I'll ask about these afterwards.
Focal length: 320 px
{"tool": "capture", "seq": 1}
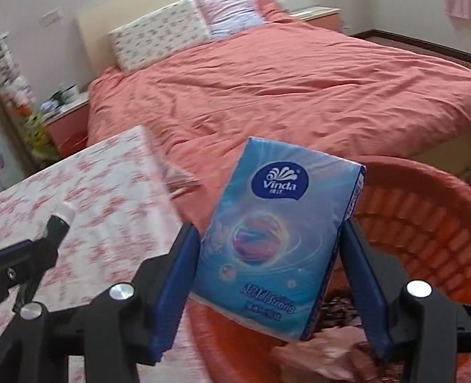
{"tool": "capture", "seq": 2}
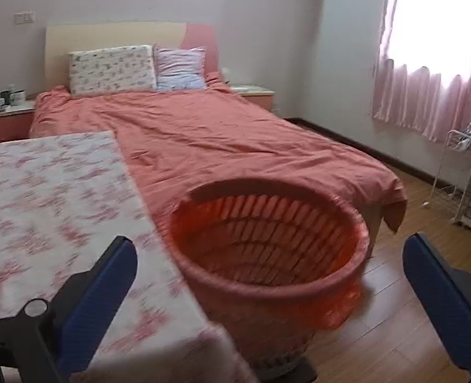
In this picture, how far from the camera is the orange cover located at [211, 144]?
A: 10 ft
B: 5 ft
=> B
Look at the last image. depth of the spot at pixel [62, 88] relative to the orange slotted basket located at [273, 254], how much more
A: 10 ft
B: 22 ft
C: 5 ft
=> C
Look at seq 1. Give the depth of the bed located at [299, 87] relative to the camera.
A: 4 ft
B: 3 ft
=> A
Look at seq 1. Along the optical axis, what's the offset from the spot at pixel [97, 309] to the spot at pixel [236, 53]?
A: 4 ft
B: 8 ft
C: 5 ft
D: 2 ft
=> C
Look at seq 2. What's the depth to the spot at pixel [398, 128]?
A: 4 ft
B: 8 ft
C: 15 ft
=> B
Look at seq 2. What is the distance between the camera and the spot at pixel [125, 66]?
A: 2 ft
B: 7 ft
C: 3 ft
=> B
